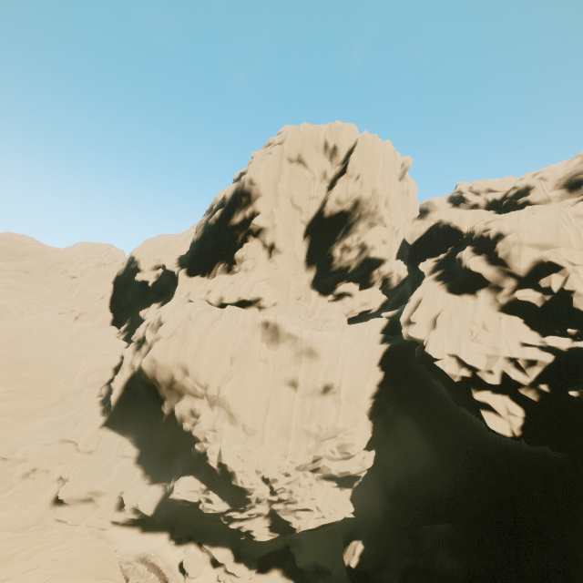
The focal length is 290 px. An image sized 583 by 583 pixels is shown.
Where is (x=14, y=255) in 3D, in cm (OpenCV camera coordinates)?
(-4047, -525, 4253)

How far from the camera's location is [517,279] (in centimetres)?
2192

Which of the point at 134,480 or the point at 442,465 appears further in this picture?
the point at 134,480

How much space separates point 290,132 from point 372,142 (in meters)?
9.15

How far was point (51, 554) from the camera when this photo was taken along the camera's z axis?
10453mm

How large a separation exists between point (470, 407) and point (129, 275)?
46.1 m

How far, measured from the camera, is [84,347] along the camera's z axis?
31.2m

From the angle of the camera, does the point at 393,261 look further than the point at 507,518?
Yes

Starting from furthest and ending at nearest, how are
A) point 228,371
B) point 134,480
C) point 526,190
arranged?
1. point 526,190
2. point 134,480
3. point 228,371

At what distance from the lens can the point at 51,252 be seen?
44.7m

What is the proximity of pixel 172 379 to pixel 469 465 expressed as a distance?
20.3 metres

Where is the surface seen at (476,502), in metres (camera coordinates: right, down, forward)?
(10.07, 11.45, 15.83)

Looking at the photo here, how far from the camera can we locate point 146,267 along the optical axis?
4122cm

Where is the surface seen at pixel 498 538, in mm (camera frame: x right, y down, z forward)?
(10831, 12925, 15234)

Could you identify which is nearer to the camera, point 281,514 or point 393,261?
point 281,514

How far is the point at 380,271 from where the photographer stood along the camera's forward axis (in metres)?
35.7

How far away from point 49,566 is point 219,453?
10.4 m

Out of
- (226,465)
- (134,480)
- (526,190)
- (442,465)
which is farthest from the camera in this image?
(526,190)

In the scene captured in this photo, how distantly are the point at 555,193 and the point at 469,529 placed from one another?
31.6 m

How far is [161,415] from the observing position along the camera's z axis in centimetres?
2309

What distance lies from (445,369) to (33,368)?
3575 cm

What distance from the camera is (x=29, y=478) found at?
22.5m

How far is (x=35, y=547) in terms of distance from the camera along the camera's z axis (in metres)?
11.5
